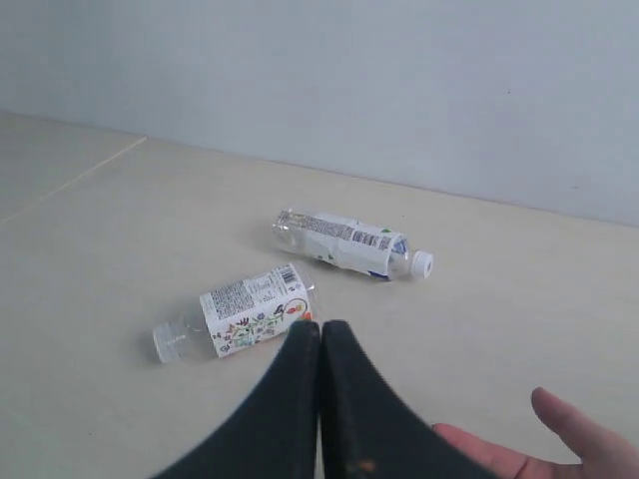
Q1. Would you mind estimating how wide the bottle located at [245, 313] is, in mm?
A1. approx. 71 mm

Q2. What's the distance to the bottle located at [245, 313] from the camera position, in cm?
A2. approx. 52.4 cm

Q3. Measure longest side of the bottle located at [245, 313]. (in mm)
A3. approx. 180 mm

